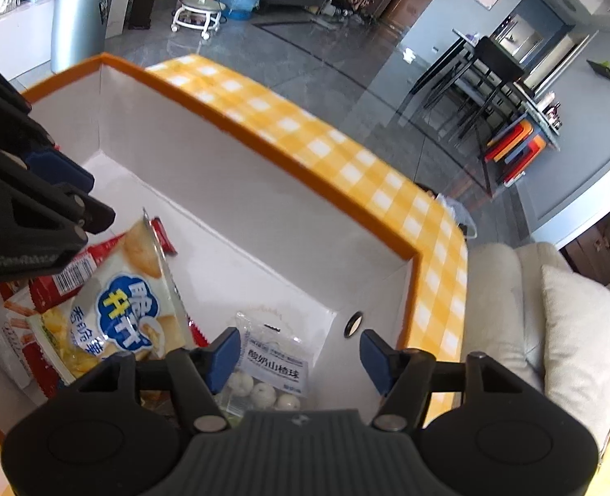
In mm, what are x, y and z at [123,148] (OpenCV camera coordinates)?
(-160, -90, 228)

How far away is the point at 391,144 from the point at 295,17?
6.206 ft

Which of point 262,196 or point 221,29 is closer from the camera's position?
point 262,196

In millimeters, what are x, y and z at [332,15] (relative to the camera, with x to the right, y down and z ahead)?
(340, -2797, 2918)

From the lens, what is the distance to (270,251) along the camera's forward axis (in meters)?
0.25

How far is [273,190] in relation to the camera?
205mm

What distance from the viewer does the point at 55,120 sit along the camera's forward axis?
0.17m

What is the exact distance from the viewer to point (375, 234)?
19.9cm

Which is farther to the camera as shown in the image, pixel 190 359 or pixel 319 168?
pixel 319 168

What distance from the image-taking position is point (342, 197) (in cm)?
19.2

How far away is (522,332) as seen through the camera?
1.559 feet

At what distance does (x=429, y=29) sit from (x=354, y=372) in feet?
15.24

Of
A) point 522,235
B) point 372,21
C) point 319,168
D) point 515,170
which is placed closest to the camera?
point 319,168

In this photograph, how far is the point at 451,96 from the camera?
9.409ft

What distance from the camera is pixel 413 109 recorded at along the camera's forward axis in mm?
2083

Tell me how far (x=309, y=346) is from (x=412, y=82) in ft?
10.00

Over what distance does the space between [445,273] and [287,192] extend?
11.52 inches

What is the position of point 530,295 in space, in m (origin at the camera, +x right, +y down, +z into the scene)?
(0.478, 0.094, 0.519)

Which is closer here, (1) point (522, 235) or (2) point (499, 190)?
(1) point (522, 235)

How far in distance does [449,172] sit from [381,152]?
613 mm

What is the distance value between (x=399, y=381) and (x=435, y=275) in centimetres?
34.3

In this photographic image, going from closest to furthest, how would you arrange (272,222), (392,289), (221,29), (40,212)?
(40,212), (392,289), (272,222), (221,29)

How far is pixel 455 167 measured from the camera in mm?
1829
